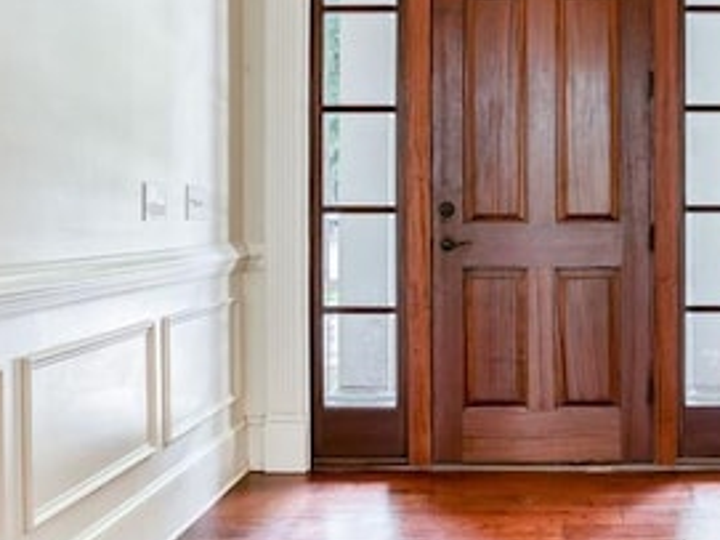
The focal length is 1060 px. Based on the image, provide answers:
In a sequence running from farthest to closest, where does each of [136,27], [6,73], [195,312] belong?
1. [195,312]
2. [136,27]
3. [6,73]

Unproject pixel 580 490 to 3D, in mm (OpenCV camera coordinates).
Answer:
(788, 790, 3767)

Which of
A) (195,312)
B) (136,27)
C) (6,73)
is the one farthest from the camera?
(195,312)

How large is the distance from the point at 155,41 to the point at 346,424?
171cm

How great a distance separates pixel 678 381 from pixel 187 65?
2.13 meters

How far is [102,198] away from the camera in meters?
2.88

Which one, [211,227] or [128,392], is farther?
[211,227]

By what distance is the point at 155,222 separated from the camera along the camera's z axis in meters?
3.28

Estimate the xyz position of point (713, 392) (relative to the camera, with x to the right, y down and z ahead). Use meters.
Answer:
(1.38, 0.48, 4.03)

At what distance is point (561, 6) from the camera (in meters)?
4.01

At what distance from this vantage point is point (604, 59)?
3.99 m

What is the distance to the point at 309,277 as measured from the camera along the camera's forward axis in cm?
420

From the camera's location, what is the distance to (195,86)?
11.9 ft

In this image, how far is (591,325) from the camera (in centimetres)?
408

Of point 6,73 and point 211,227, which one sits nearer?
point 6,73

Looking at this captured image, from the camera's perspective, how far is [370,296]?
13.9ft

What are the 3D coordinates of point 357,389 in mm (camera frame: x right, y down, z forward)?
(1, 466, 4260)

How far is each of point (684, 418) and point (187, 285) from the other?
1.93 meters

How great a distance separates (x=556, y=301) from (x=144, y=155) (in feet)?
5.59

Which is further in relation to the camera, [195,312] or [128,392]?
[195,312]

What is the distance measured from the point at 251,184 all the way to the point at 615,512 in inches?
71.9

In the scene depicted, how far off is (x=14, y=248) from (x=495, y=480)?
2.15m

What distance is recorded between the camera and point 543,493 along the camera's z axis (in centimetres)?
376
